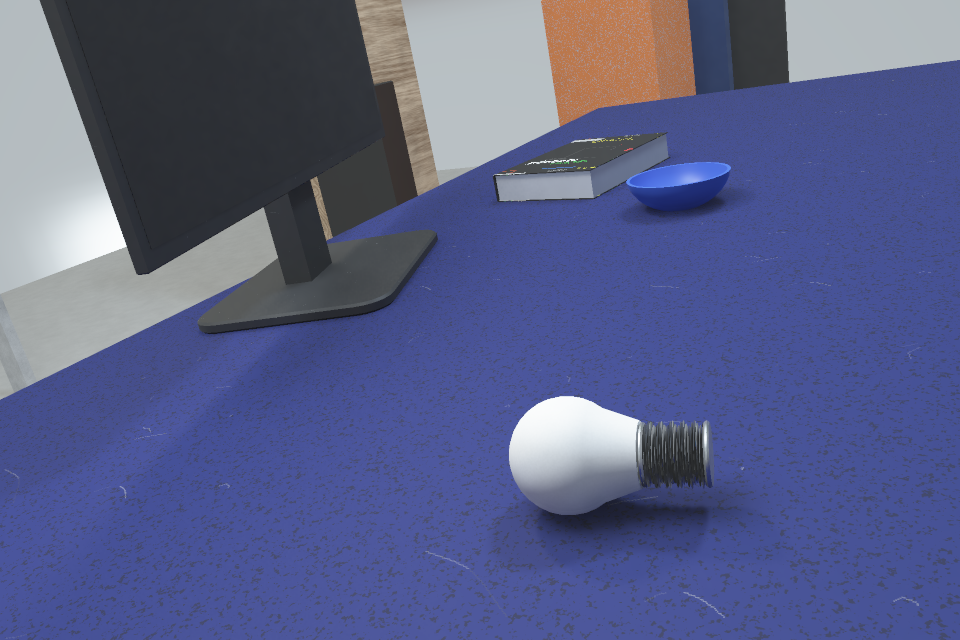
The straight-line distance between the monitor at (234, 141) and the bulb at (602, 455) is 39.5 centimeters.
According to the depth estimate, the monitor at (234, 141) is 56.3 centimeters from the camera.
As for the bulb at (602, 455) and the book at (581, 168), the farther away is the book.
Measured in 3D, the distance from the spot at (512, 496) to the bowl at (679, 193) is 43.3 centimeters.
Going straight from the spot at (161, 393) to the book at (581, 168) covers 49.2 centimeters.
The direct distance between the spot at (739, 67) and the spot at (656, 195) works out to 301.1 centimeters.
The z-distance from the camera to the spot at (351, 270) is 70.0 centimeters.
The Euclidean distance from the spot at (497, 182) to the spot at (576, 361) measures 48.6 centimeters.
